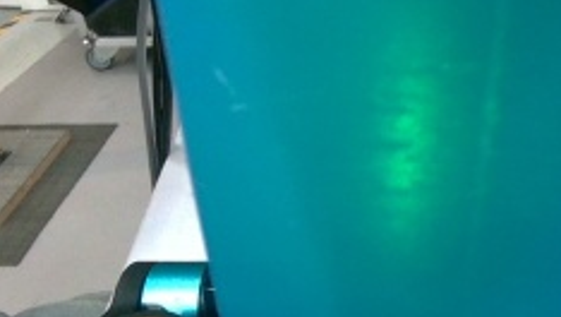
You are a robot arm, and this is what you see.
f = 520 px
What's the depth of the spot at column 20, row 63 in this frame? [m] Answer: 2.256 m
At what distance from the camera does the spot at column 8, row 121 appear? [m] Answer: 1.893 m
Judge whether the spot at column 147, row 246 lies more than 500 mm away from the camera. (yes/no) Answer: No
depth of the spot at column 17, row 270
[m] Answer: 1.266 m
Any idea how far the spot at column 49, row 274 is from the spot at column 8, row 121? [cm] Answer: 84.7 cm
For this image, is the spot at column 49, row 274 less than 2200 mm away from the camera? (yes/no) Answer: Yes
